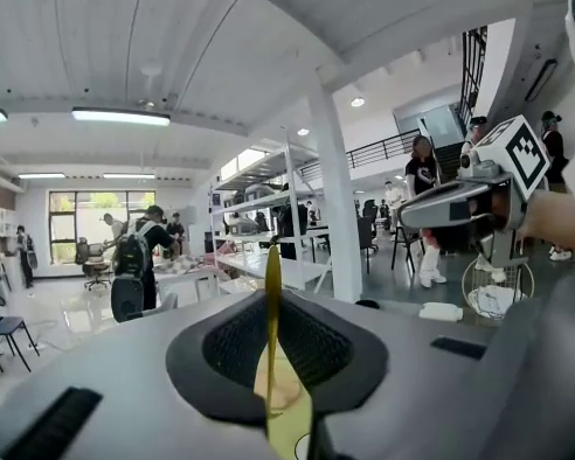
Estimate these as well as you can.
Query: Work out how far the white column is from the camera's viewpoint. (in centimeters) Roughly is fine. Say it as you would aloud.
Result: One hundred seventy-two centimetres.
Query: Does the spot at (231, 143) lie farther from the camera than the spot at (382, 306)?
Result: Yes.
